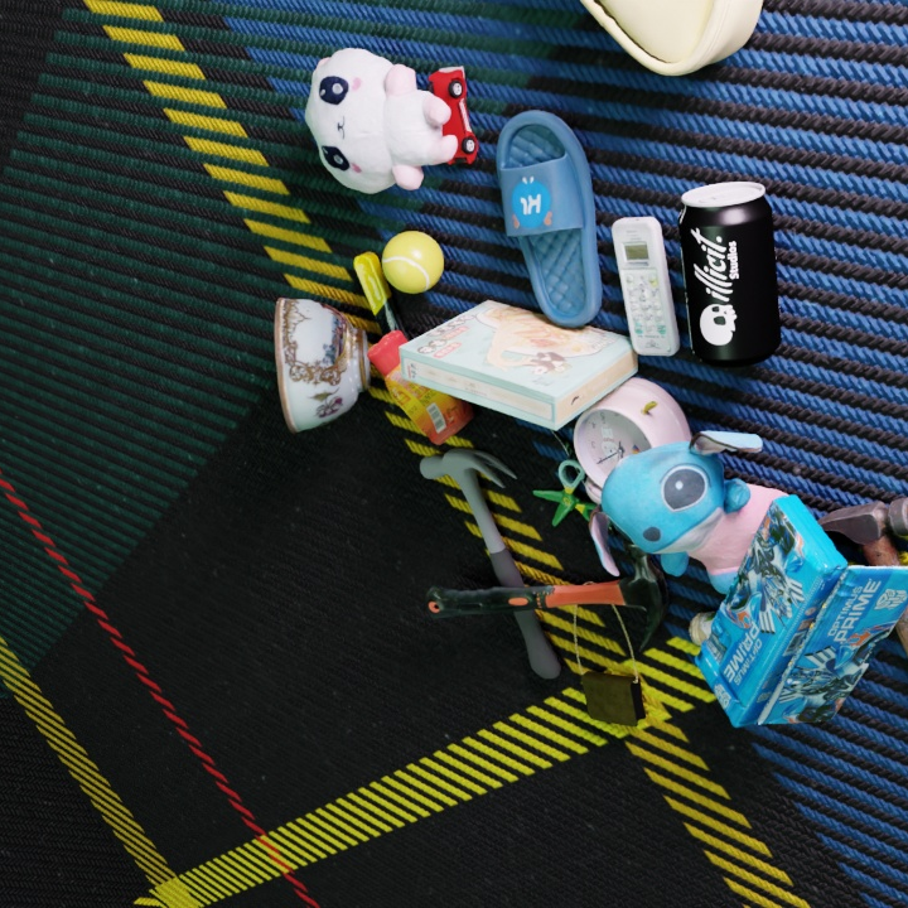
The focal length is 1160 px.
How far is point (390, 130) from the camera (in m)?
1.091
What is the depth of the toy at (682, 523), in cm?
109.0
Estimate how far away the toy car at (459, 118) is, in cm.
114.1
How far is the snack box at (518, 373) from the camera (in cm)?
115.0
